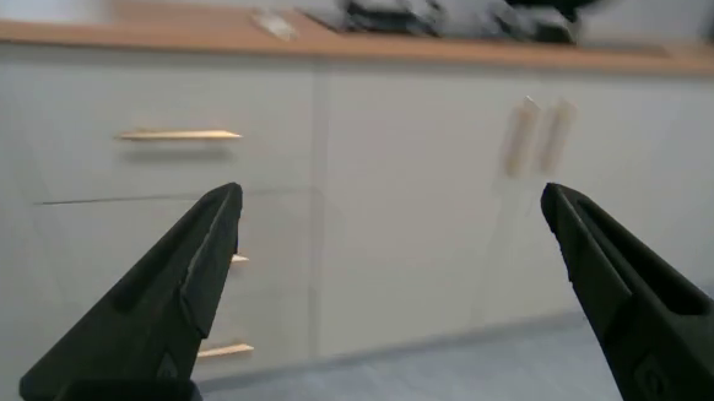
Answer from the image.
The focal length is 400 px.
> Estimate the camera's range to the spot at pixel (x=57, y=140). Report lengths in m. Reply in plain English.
The range from the camera to the spot at pixel (x=57, y=140) is 0.557 metres.
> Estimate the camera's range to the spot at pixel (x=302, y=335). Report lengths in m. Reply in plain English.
The range from the camera to the spot at pixel (x=302, y=335) is 0.935 metres.
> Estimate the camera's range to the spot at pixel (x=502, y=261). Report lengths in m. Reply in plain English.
The range from the camera to the spot at pixel (x=502, y=261) is 0.999 metres.
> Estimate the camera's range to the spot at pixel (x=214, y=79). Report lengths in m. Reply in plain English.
The range from the camera to the spot at pixel (x=214, y=79) is 0.574 metres.
